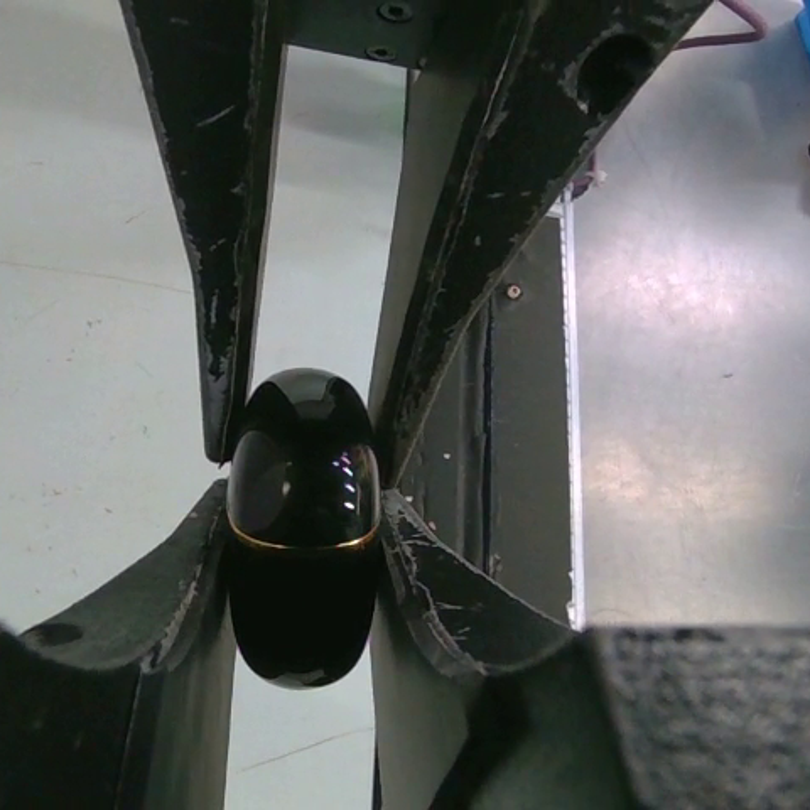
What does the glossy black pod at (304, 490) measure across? 21 millimeters.
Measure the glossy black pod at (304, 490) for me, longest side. 50 millimeters.
